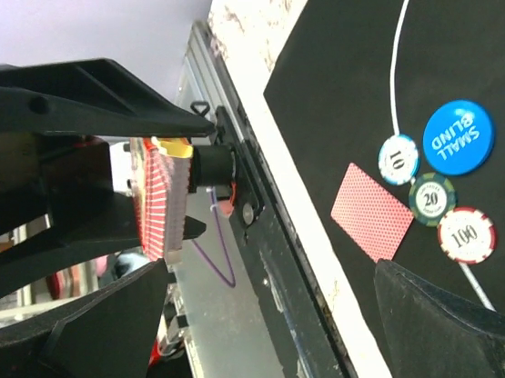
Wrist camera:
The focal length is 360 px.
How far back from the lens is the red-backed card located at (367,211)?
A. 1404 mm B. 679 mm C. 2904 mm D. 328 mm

D. 328 mm

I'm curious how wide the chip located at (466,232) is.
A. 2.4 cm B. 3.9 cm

B. 3.9 cm

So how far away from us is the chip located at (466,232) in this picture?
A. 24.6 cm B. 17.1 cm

A. 24.6 cm

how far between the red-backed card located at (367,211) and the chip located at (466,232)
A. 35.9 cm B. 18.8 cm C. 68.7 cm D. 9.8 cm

D. 9.8 cm

